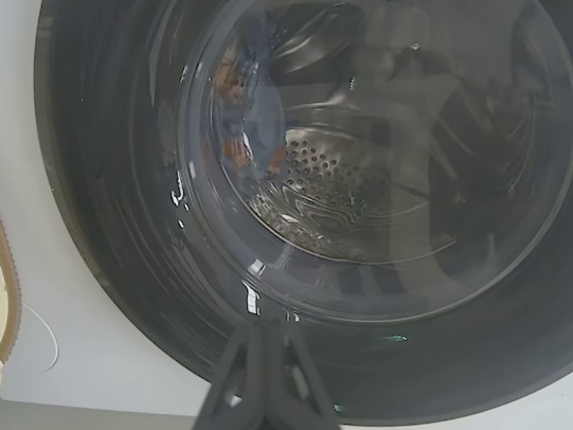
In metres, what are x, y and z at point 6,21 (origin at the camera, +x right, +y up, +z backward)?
(-0.208, 0.144, -0.385)

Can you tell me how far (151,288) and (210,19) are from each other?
0.682 ft

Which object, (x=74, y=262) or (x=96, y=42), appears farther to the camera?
(x=74, y=262)

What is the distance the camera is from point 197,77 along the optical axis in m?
0.376

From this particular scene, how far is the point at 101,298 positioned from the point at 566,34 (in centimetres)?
43.2

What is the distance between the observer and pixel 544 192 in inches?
14.60

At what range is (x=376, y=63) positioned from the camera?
381 millimetres

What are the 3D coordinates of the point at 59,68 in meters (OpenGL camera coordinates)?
(-0.153, 0.099, -0.350)

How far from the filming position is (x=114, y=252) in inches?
15.79

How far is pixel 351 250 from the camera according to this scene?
0.443 m

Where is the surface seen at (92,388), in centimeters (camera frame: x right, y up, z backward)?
(-20.8, -18.7, -54.5)

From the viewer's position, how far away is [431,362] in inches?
16.33

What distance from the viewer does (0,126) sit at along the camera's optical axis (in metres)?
0.423

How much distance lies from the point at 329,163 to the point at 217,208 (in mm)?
99

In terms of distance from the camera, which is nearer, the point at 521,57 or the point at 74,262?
the point at 521,57

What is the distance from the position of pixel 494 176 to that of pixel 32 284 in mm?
421

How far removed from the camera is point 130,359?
516mm

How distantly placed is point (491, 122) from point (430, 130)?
0.043 metres

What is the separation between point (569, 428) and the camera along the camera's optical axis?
0.468 metres

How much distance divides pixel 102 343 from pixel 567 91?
45.9cm
